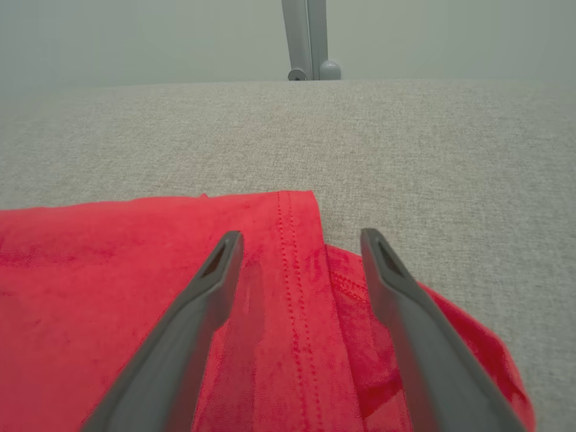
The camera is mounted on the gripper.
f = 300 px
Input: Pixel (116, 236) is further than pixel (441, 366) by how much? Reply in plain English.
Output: Pixel (116, 236) is farther by 71 millimeters.
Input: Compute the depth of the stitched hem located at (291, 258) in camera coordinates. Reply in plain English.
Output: Roughly 124 millimeters.
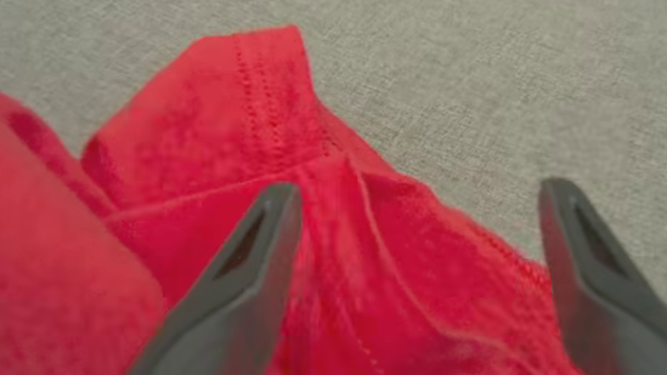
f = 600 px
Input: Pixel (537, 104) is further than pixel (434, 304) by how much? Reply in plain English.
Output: Pixel (537, 104) is farther by 53 millimeters.
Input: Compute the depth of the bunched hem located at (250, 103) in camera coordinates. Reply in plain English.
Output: Roughly 160 millimeters.
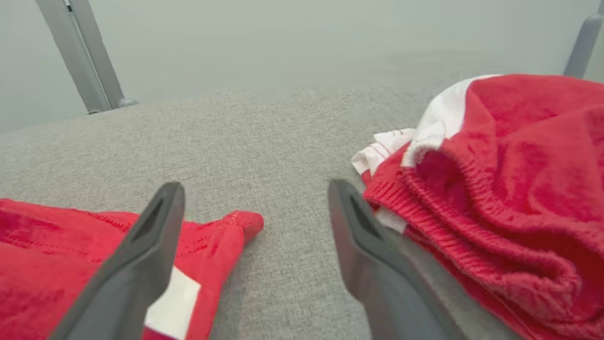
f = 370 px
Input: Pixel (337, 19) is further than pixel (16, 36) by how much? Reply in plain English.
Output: Pixel (337, 19) is farther by 158 millimeters.
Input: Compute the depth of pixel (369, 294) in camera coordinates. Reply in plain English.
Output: Roughly 83 millimeters.
